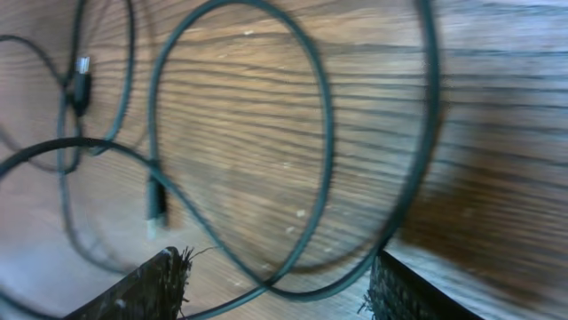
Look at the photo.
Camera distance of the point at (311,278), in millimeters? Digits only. 132
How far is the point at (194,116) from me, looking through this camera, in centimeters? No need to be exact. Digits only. 16
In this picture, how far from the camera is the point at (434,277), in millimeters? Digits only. 103
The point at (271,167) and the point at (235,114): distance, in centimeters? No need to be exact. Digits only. 3
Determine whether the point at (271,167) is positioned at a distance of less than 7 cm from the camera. No
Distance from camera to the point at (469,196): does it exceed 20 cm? No
